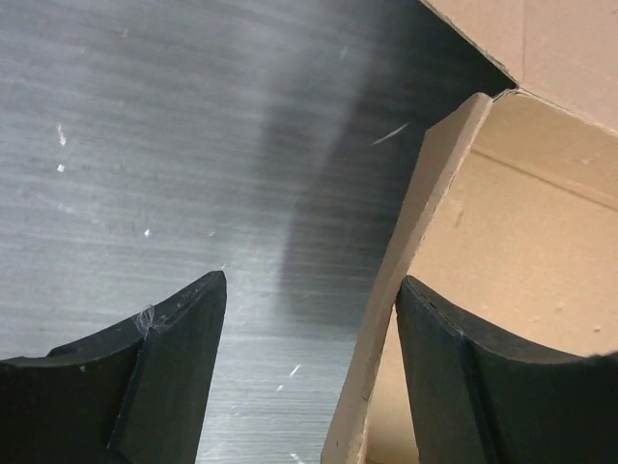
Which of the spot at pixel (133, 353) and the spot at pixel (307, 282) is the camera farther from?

spot at pixel (307, 282)

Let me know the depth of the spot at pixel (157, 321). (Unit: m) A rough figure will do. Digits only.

0.09

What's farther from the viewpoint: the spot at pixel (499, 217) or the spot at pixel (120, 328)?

spot at pixel (499, 217)

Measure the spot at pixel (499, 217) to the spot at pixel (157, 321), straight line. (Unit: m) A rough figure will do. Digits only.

0.19

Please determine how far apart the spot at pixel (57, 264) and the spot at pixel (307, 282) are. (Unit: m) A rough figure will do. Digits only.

0.15

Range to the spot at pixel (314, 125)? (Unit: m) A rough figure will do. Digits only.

0.22

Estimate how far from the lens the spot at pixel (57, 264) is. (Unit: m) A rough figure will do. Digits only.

0.22

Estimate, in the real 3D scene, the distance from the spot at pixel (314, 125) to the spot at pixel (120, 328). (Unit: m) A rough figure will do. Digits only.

0.17

